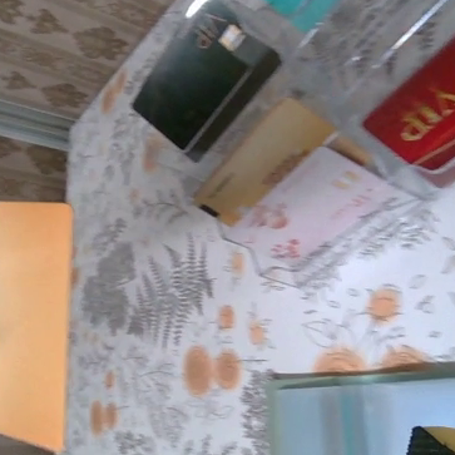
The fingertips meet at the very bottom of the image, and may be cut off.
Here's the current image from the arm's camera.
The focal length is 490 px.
Operator: Does reaching the orange card seen at (19, 324) mean moving the hand left or right?
Robot: left
Operator: Could you estimate how far the tan card seen at (263, 153) is from the camera? (in centimeters) Just the number.
Robot: 25.8
Operator: Tell me if the tan card seen at (263, 153) is further right than the fingers.
Robot: Yes
Operator: Vertical misalignment, gripper frame, to the tan card seen at (263, 153): how much and which way? (in centimeters) Just the number. Count up as positive.
Robot: 1.6
Operator: How much more must the gripper move forward for its fingers to be level with the orange card seen at (19, 324)? (in centimeters) Just the number.
Robot: 7.9
